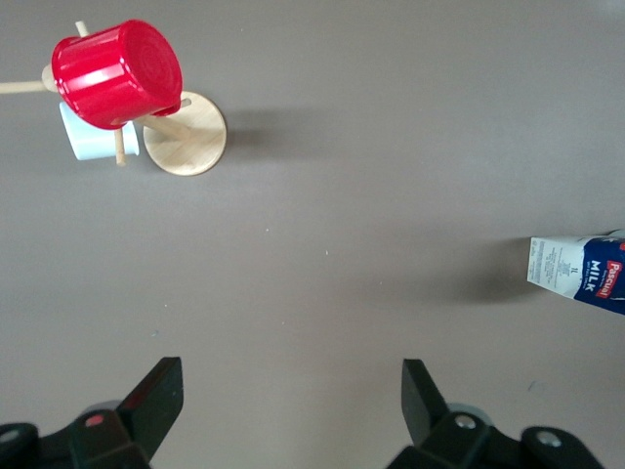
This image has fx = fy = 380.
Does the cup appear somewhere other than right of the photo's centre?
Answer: Yes
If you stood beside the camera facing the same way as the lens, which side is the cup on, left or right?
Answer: Left
